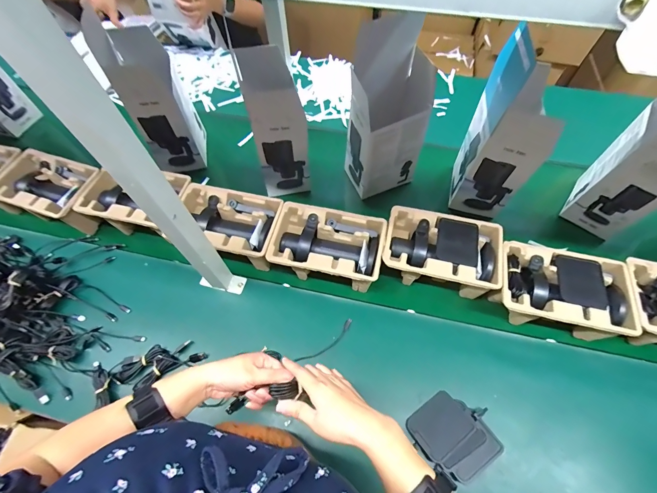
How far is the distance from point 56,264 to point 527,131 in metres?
1.03

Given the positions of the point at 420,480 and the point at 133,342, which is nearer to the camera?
the point at 420,480

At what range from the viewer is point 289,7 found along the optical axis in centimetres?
117.8

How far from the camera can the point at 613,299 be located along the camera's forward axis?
580mm

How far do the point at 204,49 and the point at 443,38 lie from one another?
1.23 meters

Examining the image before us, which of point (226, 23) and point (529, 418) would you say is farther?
point (226, 23)

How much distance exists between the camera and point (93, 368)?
0.64 m

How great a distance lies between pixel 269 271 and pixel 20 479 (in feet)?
1.66

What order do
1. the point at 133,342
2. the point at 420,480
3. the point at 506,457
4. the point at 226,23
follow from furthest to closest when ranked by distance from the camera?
the point at 226,23
the point at 133,342
the point at 506,457
the point at 420,480

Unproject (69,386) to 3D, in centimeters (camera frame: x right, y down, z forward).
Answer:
(-51.0, 27.6, 61.4)

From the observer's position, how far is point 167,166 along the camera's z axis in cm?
82.8

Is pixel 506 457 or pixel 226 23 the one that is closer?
pixel 506 457

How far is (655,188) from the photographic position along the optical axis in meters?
0.60

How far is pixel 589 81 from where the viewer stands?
4.964ft

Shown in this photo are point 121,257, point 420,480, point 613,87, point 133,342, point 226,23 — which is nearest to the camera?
point 420,480

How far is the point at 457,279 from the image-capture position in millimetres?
598

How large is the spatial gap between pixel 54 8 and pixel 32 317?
105.2 cm

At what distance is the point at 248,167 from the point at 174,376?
3.352 feet

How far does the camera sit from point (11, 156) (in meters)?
0.77

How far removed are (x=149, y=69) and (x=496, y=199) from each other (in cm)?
82.4

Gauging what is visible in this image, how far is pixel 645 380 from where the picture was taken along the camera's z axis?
64.1 centimetres

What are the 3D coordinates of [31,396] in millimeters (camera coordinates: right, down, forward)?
(-562, 285, 592)

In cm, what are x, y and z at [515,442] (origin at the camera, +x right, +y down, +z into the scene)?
(32.4, 33.8, 54.0)
